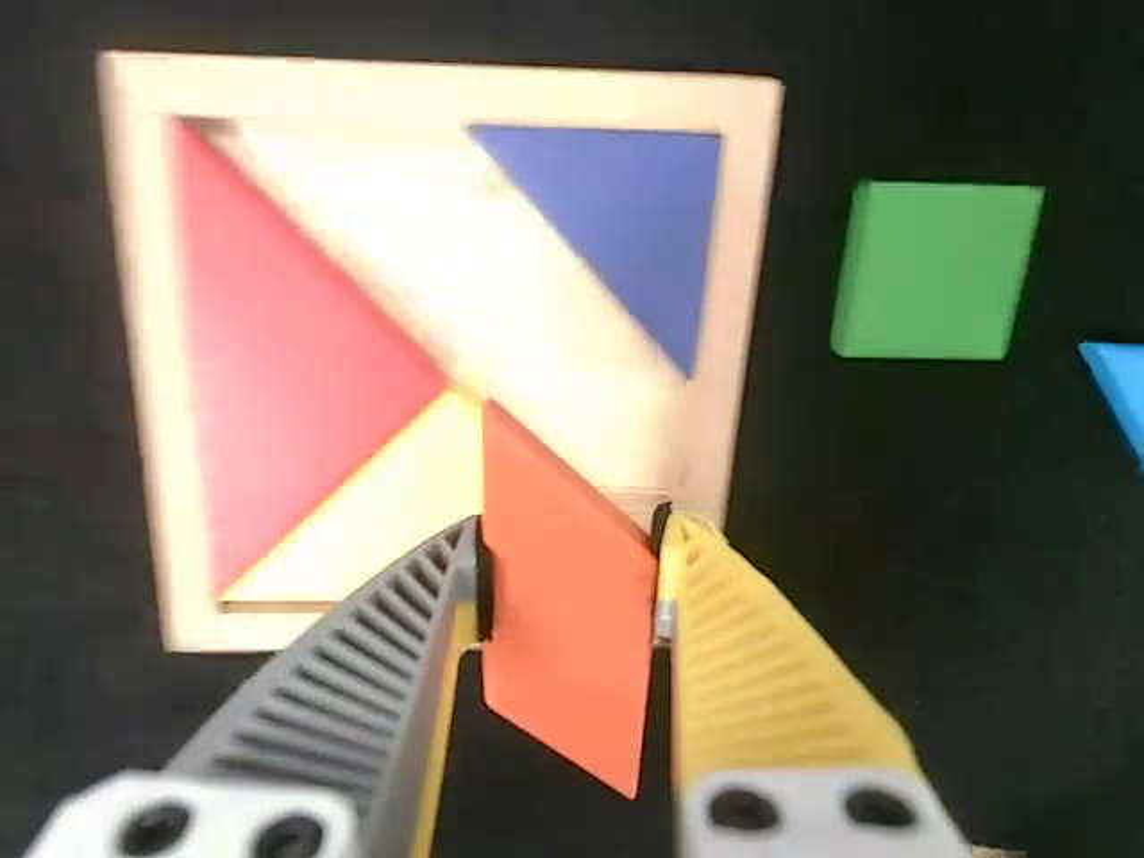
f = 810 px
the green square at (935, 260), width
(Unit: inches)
About 1.4 in, judging by the image.

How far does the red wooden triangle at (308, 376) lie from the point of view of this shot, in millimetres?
That's 162 mm.

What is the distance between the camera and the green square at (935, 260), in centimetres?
It's 16.3 cm away.

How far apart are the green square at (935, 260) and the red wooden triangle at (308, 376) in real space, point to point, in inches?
I'd say 5.0 in.

